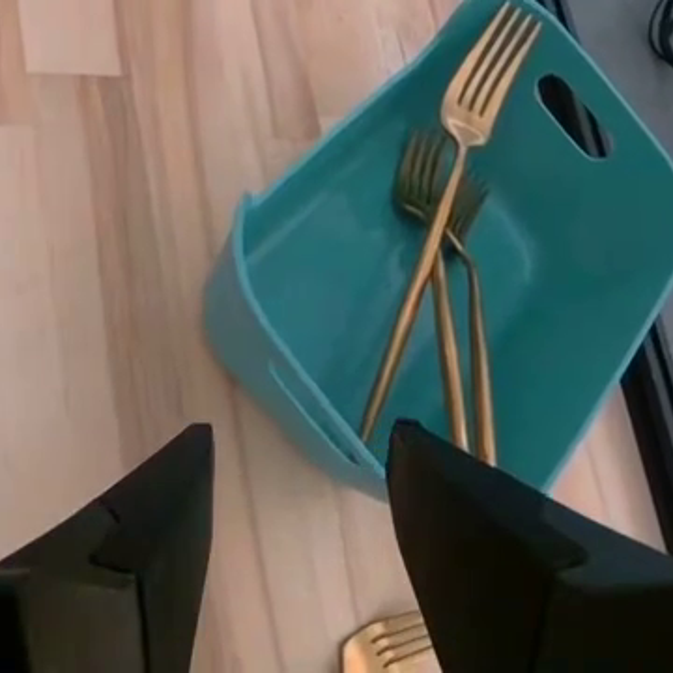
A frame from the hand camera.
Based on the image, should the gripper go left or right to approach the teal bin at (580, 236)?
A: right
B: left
A: right
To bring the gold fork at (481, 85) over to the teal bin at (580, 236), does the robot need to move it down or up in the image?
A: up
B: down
B: down
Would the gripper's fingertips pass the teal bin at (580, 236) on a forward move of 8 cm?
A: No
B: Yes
A: No
